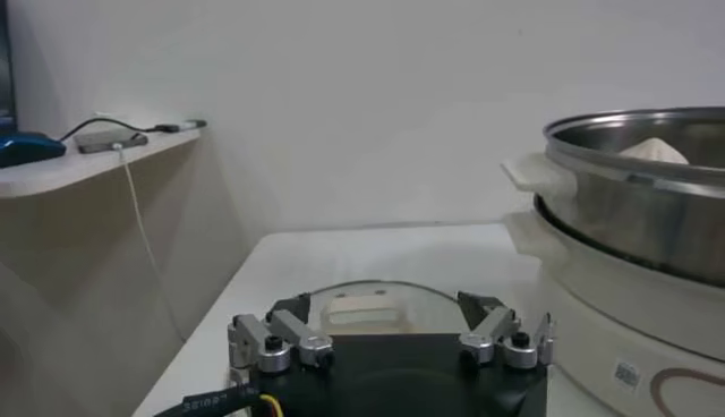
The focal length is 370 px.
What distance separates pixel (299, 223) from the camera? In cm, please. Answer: 72.9 cm.
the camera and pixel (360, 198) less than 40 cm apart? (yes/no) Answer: No.
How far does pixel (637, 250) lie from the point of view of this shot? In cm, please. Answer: 25.3 cm.
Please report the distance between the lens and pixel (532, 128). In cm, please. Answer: 63.5 cm.
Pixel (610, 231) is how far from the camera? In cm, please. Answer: 26.8 cm.
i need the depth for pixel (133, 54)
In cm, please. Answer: 63.8 cm.
